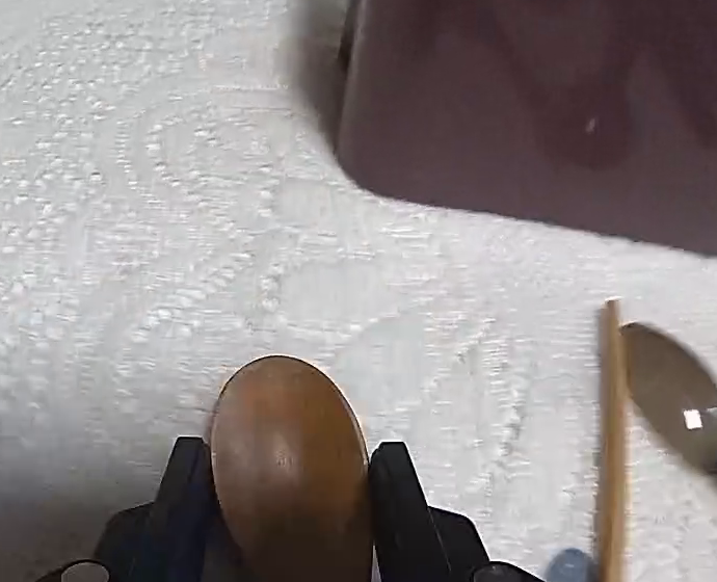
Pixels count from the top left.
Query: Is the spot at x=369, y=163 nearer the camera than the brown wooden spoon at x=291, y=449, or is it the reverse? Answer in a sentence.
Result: The nearer one is the brown wooden spoon at x=291, y=449.
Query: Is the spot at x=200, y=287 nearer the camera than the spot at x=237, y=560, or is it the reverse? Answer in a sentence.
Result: The nearer one is the spot at x=237, y=560.
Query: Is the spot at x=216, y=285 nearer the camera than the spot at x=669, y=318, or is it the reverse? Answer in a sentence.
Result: The nearer one is the spot at x=216, y=285.
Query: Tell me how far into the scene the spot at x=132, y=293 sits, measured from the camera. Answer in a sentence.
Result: It's 14.5cm away.
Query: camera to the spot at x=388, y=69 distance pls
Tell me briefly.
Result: Maybe 14.8cm.
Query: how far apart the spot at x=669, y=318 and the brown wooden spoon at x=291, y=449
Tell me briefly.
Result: Around 12.8cm, point to point.
